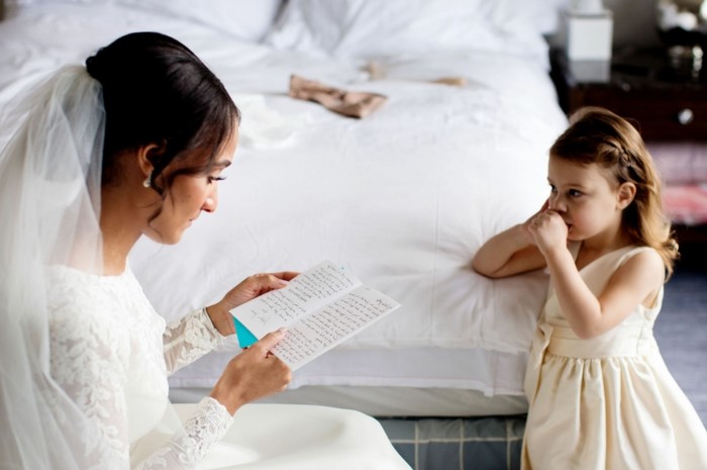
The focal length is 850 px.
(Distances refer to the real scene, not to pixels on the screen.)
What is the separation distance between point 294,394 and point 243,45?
5.55ft

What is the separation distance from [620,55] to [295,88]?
54.8 inches

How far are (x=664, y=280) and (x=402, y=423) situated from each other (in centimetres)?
59

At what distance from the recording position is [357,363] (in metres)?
1.70

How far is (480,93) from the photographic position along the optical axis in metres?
2.51

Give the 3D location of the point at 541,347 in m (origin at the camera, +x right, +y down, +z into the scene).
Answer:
(0.35, 0.21, 1.60)

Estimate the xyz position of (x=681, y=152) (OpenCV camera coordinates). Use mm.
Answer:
(1125, -284, 2932)

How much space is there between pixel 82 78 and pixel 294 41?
214cm

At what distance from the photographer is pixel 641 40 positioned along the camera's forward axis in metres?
3.44

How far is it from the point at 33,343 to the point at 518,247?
92 cm

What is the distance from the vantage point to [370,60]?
309 cm

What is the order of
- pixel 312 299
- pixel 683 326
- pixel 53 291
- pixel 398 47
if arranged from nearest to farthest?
pixel 53 291 → pixel 312 299 → pixel 683 326 → pixel 398 47

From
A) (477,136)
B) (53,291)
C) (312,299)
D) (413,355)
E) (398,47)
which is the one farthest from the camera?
(398,47)

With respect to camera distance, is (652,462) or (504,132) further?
(504,132)

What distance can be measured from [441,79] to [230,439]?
1576mm

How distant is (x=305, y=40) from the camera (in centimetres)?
318

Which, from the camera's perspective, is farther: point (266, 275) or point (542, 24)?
point (542, 24)

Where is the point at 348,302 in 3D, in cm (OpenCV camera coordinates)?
(-1, 11, 141)

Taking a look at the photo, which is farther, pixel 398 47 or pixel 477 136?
pixel 398 47

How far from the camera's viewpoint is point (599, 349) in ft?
5.18

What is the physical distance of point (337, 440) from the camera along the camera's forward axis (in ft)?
4.51

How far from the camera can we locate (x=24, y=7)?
3068 millimetres

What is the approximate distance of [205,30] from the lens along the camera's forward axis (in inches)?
122
